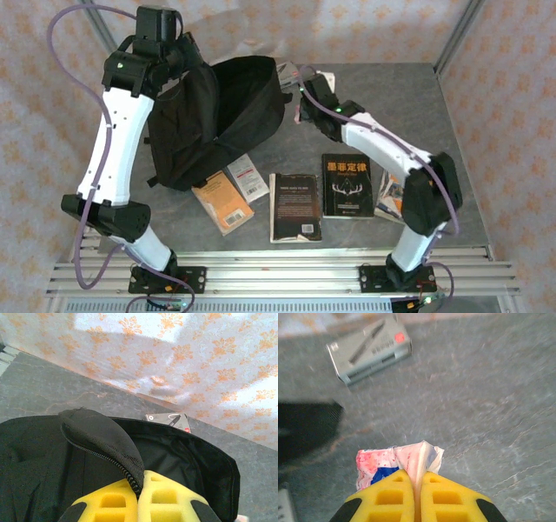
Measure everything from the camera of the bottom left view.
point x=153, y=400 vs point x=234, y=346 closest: point x=234, y=346
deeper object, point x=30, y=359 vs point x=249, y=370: point x=30, y=359
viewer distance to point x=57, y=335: 46.3 centimeters
